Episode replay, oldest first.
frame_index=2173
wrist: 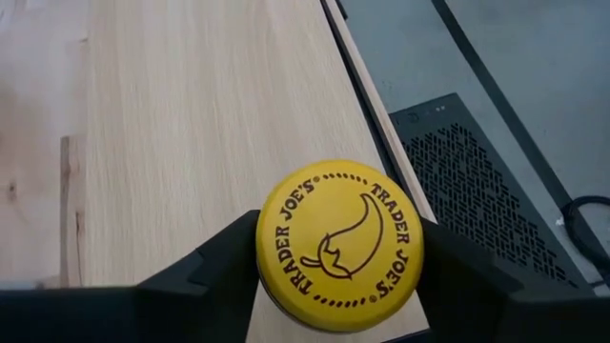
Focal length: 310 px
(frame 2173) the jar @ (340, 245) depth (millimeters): 82
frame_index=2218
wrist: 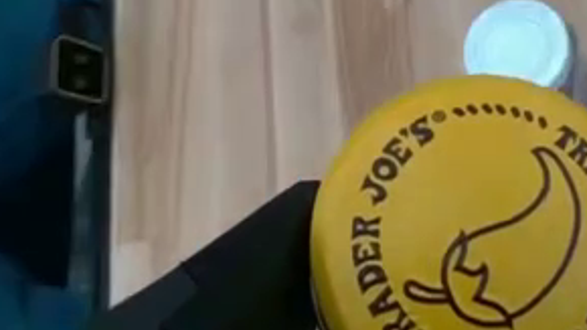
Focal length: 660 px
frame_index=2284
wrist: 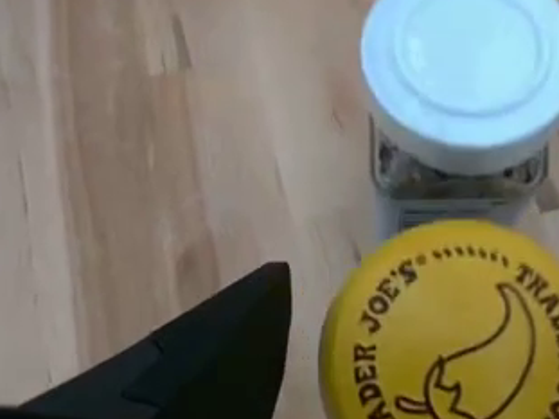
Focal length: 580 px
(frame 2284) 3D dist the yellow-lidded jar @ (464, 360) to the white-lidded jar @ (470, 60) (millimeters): 58
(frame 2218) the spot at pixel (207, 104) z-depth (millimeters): 485
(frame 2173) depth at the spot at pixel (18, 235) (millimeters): 330
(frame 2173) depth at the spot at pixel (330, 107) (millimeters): 232
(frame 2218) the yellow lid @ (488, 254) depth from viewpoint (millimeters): 81
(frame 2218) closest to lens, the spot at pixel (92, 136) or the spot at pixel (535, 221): spot at pixel (535, 221)
